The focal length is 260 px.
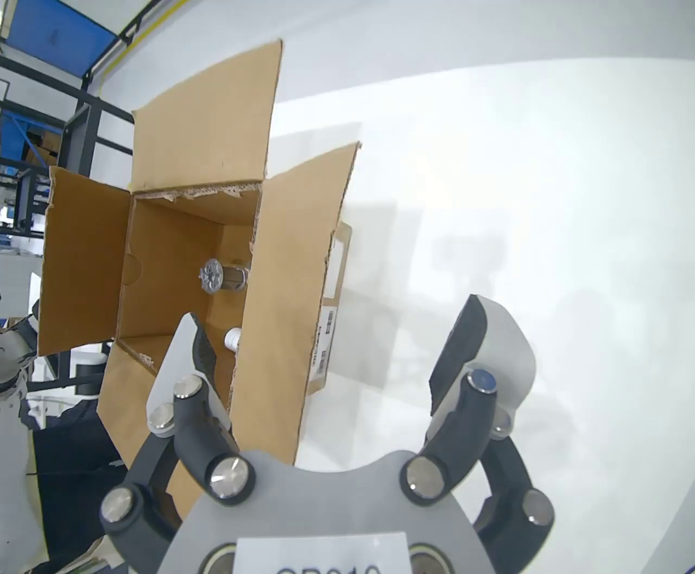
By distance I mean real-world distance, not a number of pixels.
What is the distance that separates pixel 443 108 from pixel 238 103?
22.9 centimetres

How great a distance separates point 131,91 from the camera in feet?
7.276

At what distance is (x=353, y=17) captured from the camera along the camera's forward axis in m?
1.053

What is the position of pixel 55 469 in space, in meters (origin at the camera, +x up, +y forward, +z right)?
(-0.413, 0.547, -0.651)

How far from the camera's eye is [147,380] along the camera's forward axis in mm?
328

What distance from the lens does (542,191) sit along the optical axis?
24.7 cm

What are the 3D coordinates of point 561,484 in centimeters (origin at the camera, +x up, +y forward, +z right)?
(-18.5, 23.3, 21.2)

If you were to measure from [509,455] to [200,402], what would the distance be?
0.297ft

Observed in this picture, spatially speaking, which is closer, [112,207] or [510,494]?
[510,494]

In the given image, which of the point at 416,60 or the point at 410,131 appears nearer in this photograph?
the point at 410,131

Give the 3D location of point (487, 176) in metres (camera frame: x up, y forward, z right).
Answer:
(0.119, 0.273, 0.160)

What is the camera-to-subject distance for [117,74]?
2.457 metres

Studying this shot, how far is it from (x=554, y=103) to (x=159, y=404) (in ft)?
1.258

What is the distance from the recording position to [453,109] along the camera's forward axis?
0.952 feet

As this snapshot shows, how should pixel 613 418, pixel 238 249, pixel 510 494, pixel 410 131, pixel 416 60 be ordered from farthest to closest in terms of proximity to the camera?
pixel 416 60 > pixel 238 249 > pixel 410 131 > pixel 613 418 > pixel 510 494

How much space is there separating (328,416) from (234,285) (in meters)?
0.258

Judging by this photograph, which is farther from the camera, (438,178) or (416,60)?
(416,60)

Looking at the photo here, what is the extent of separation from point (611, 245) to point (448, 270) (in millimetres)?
145

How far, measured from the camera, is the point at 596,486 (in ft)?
0.716

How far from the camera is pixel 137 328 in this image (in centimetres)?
41.9

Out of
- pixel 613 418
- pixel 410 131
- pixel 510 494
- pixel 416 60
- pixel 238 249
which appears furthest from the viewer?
pixel 416 60

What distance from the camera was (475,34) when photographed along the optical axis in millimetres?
800

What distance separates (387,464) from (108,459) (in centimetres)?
93.0
